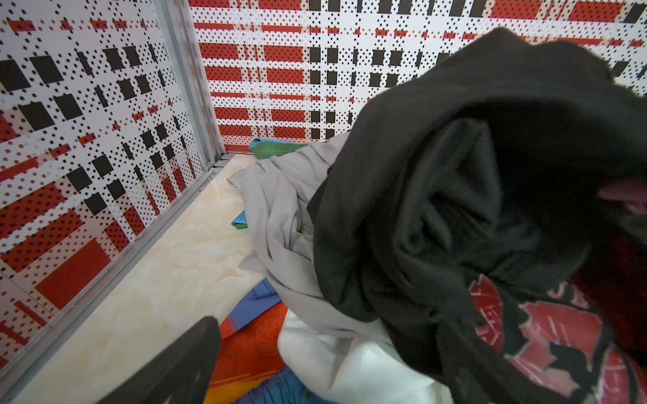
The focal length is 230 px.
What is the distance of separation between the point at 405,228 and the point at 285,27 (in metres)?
0.43

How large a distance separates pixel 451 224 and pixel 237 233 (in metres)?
0.27

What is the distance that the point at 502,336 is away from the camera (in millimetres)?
99

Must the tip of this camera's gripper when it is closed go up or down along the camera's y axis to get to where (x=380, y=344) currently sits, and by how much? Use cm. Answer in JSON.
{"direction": "down", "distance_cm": 4.0}

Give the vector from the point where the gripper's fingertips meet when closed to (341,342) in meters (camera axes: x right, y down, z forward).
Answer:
(0.011, 0.046, 0.070)

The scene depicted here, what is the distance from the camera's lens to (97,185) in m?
0.29

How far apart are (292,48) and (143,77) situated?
0.769 feet

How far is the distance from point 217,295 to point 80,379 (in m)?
0.10

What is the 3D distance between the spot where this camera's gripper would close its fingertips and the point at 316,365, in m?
0.08

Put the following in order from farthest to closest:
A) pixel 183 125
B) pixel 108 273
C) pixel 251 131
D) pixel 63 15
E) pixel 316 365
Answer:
pixel 251 131
pixel 183 125
pixel 108 273
pixel 63 15
pixel 316 365

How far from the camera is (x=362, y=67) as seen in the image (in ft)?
1.34

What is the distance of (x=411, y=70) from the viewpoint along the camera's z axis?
1.333 feet

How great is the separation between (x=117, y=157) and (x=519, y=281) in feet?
1.43

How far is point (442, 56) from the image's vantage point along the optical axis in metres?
0.39

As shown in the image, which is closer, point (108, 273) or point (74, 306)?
point (74, 306)

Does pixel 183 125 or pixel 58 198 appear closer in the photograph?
pixel 58 198

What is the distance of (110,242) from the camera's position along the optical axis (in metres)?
0.31

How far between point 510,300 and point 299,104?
17.21 inches

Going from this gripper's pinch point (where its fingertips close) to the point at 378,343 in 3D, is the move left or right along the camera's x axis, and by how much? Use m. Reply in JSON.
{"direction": "right", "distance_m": 0.035}

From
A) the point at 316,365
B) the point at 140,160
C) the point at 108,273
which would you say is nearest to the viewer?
the point at 316,365

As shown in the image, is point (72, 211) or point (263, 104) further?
point (263, 104)

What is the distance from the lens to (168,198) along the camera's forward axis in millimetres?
404

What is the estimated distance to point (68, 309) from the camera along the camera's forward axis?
25.9cm

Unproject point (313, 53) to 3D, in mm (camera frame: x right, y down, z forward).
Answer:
(-24, -241, 400)

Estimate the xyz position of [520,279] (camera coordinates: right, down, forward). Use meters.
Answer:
(0.085, 0.033, 0.100)

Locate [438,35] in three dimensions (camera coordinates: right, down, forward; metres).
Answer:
(0.183, -0.252, 0.374)

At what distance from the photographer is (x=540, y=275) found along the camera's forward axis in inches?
3.79
